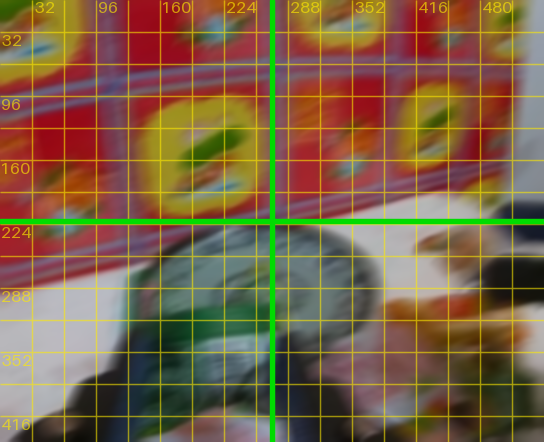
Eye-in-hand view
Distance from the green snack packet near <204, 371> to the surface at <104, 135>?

~268 mm.

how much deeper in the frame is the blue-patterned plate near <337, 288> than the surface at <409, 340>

~87 mm.

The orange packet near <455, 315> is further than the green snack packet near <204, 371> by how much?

~165 mm.

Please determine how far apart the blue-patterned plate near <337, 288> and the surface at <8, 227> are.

~277 mm.

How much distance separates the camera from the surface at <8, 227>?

~312 mm.

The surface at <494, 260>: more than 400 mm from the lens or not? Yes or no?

No.

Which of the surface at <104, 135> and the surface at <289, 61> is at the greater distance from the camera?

The surface at <289, 61>.

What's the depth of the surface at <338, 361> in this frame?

~237 mm.

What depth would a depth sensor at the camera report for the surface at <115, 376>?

~92 mm.

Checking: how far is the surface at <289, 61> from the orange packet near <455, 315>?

~258 mm.

